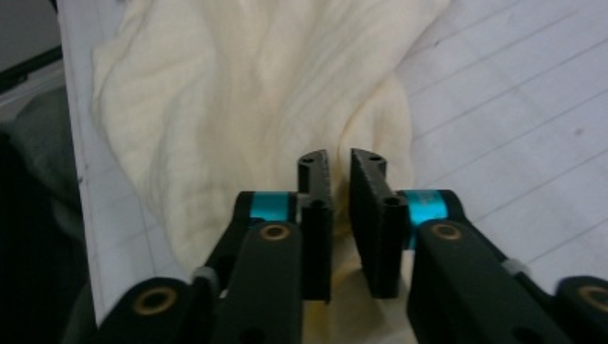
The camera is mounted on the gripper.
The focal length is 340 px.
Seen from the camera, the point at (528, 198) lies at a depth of 12.0 cm.
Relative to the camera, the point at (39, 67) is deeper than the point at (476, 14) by 105.2 cm.
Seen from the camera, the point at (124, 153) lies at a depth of 15.2 cm.
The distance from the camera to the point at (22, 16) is 135.6 cm.
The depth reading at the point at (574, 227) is 11.3 cm.
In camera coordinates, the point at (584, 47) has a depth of 14.2 cm.
